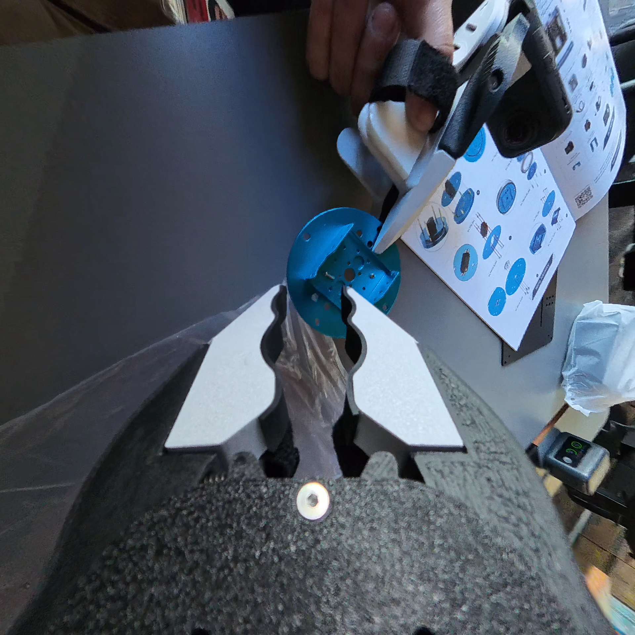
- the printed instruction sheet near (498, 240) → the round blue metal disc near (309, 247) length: 27.2 centimeters
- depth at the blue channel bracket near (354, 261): 16.9 centimeters
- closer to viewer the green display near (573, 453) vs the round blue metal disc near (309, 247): the round blue metal disc
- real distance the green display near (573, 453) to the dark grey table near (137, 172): 68.4 centimeters
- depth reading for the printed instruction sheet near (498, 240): 31.3 centimeters
